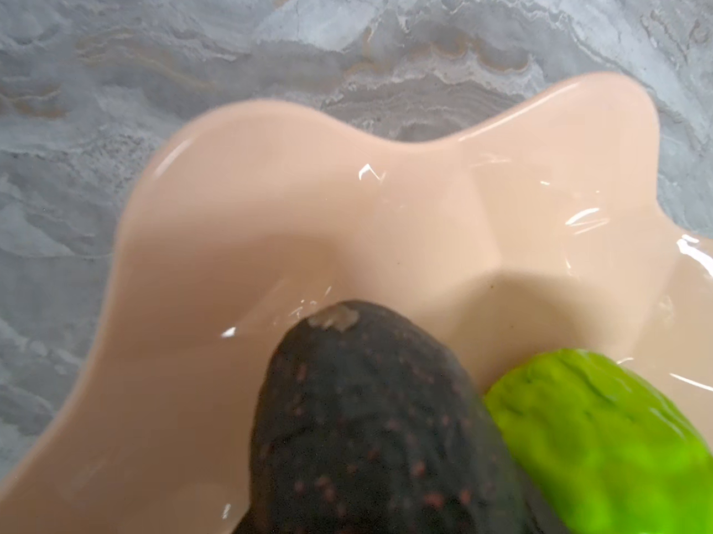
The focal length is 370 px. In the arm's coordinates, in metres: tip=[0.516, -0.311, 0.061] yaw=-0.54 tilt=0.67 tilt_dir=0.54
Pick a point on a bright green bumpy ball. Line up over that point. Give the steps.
Bright green bumpy ball: at (623, 466)
Spot straight below the gripper: (351, 441)
Offset right in the picture ≈ 0.045 m
Offset up in the picture ≈ 0.008 m (measured in the arm's xy plane; from this camera angle, the point appears below the landing spot)
Picture right, in the arm's axes = (cos(yaw), sin(yaw)) = (cos(-0.54), sin(-0.54)) = (0.858, -0.514)
Picture up, in the arm's axes = (-sin(yaw), cos(yaw)) = (0.514, 0.858)
Move = offset right × picture right + offset up × picture up = 0.045 × (0.858, -0.514) + 0.008 × (0.514, 0.858) = (0.043, -0.016) m
Goal = tip + move = (0.516, -0.311) + (0.043, -0.016) = (0.559, -0.327) m
Length of the move = √(0.043² + (-0.016)²) = 0.046 m
Lined up already (within 0.02 m)? 0.046 ≥ 0.02, so no
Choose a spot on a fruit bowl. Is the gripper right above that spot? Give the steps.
Fruit bowl: at (501, 229)
Spot straight below the gripper: (351, 441)
Offset right in the picture ≈ 0.037 m
Offset up in the picture ≈ 0.067 m
Picture right, in the arm's axes = (cos(yaw), sin(yaw)) = (cos(-0.54), sin(-0.54)) = (0.858, -0.514)
Picture up, in the arm's axes = (-sin(yaw), cos(yaw)) = (0.514, 0.858)
Move = offset right × picture right + offset up × picture up = 0.037 × (0.858, -0.514) + 0.067 × (0.514, 0.858) = (0.066, 0.038) m
Goal = tip + move = (0.516, -0.311) + (0.066, 0.038) = (0.582, -0.273) m
Length of the move = √(0.066² + 0.038²) = 0.076 m
Lined up (within 0.02 m)? 0.076 ≥ 0.02, so no
